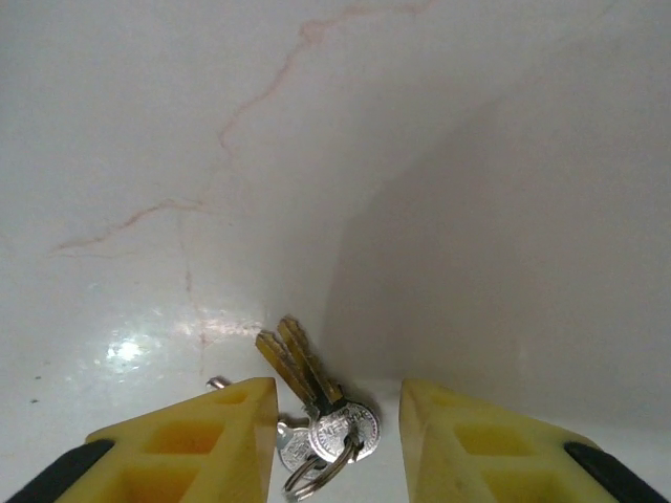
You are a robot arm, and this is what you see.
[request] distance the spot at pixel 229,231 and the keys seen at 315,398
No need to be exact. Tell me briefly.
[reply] 2in
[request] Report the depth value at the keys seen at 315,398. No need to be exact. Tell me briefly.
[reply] Depth: 4in.
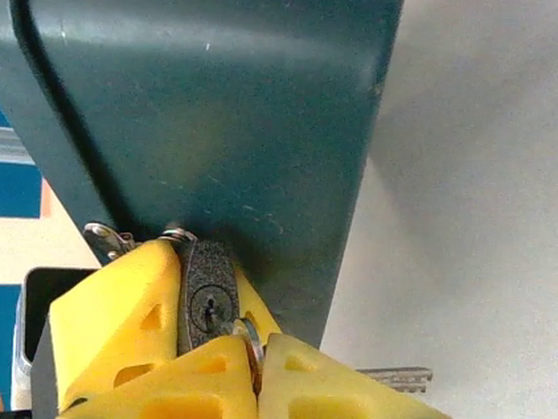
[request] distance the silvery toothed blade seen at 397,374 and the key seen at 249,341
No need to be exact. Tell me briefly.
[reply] 6in
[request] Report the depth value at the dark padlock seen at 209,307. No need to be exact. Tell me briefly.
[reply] Depth: 5in.
